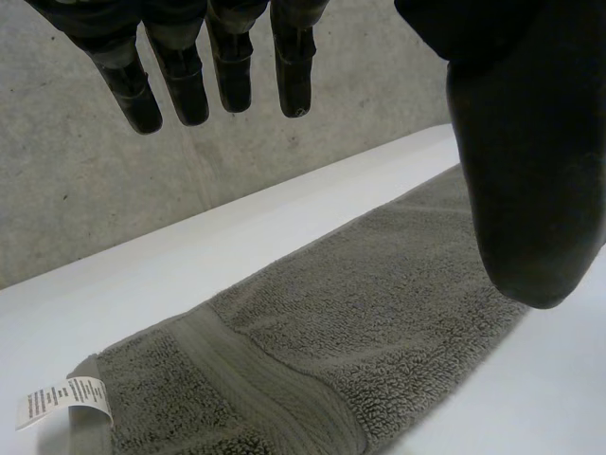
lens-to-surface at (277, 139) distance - 754 mm.
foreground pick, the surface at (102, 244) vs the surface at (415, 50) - The surface at (102, 244).
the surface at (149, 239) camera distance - 617 mm.
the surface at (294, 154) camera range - 779 mm.
